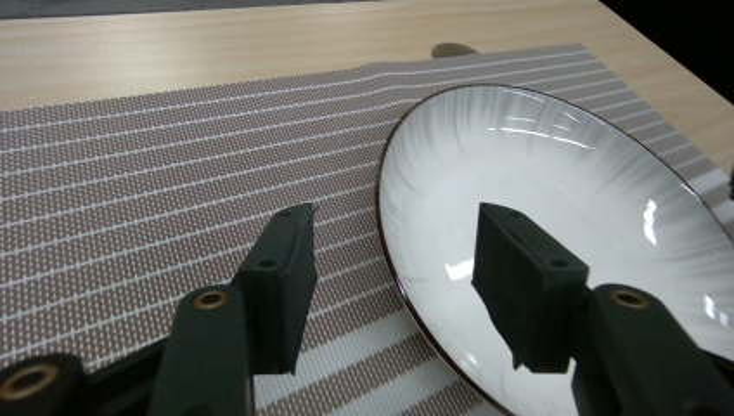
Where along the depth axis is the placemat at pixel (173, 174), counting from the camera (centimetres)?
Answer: ~17.5 centimetres
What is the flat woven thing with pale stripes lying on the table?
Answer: A placemat
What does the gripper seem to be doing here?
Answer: It seems to be lining up to grasp the edge of a dish.
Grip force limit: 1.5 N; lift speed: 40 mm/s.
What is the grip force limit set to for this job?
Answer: The grip force limit is 1.5 N.
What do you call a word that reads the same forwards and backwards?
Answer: A word that reads the same both ways is called a palindrome.
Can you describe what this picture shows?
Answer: Two dark gripper fingers are on either side of the rim of a glossy white dish with a dark edge, which sits on a striped woven mat on a light wooden table.
